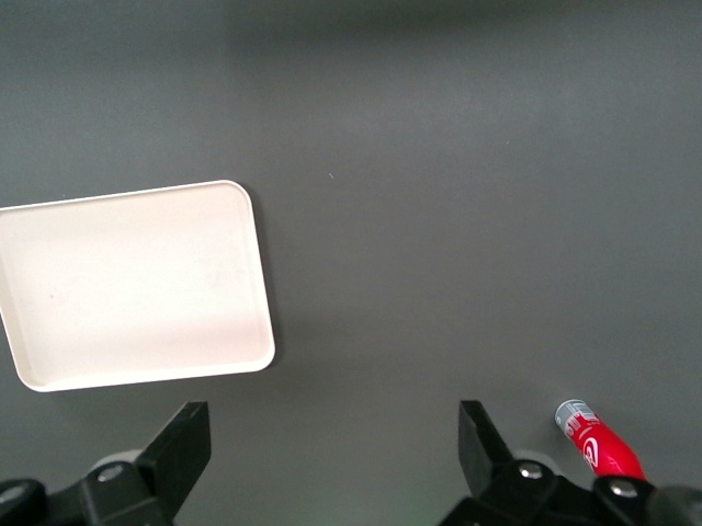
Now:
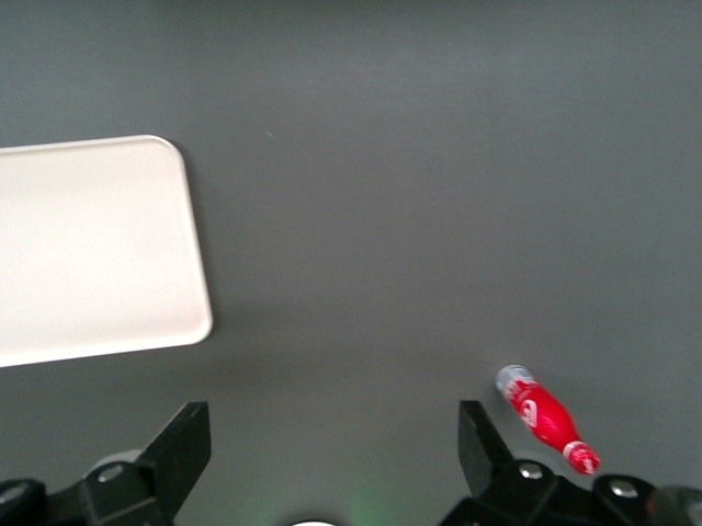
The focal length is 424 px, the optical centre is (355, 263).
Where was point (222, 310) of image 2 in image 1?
[284, 340]
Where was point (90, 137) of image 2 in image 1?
[172, 182]
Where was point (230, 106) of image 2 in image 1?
[295, 151]
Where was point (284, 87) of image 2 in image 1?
[345, 132]
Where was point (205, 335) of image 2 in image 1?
[268, 363]
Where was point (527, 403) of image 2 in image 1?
[589, 441]
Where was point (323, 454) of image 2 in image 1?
[378, 481]
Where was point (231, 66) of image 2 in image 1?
[297, 115]
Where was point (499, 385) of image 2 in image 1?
[559, 420]
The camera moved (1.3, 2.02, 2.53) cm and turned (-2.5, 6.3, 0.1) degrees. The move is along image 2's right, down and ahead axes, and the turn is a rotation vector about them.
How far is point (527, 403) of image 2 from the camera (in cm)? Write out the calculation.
Match in image 1: (589, 441)
Lens distortion: small
Without the rotation = (589, 441) rotated by (2.5, -6.3, -0.1) degrees = (528, 411)
Disparity in y = 411 - 403 = 8 px, too small to triangulate
Estimated depth ~ 53.8 cm
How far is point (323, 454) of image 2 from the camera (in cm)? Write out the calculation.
Match in image 1: (378, 481)
Lens distortion: small
Without the rotation = (378, 481) rotated by (2.5, -6.3, -0.1) degrees = (332, 458)
Disparity in x = 332 - 323 = 9 px, too small to triangulate
Estimated depth ~ 62.2 cm
